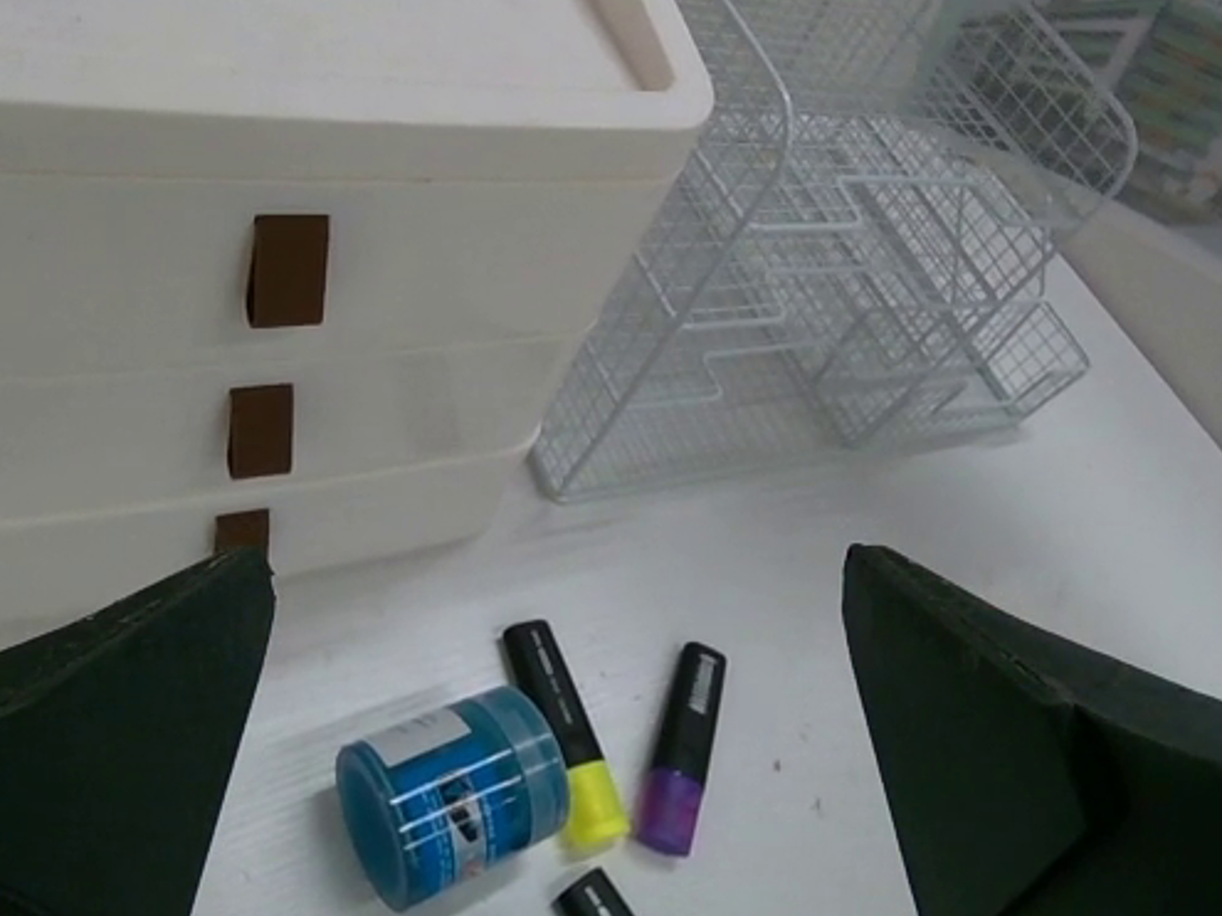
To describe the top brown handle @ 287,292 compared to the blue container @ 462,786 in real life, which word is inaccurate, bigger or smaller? Bigger
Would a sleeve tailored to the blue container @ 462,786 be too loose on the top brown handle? Yes
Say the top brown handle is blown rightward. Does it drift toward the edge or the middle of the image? The middle
